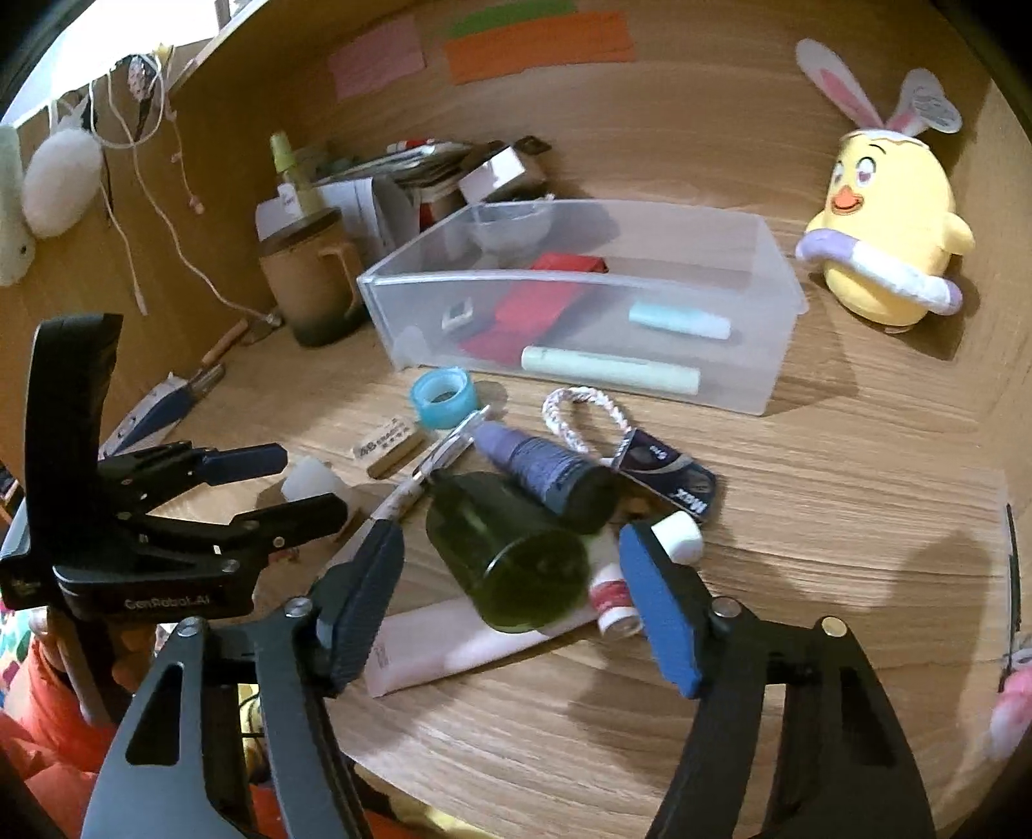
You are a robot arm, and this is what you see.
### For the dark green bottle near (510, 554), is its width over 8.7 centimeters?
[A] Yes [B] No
B

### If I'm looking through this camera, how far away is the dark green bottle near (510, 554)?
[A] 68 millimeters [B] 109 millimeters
B

